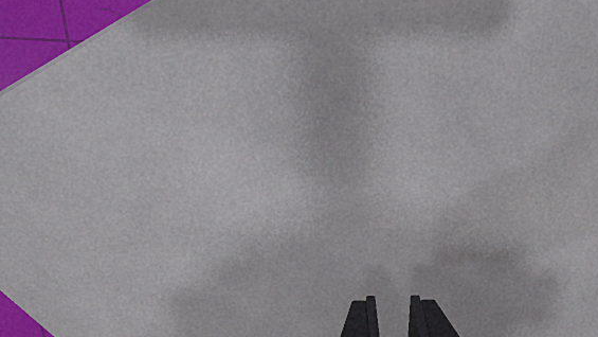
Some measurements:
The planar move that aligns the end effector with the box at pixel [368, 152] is 0.4 cm to the left and 3.2 cm up.
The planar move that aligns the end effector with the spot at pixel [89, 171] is 6.1 cm to the left and 2.9 cm up.
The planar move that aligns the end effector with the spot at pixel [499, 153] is 2.3 cm to the right and 3.1 cm up.
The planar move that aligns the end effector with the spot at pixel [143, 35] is 4.5 cm to the left and 5.6 cm up.
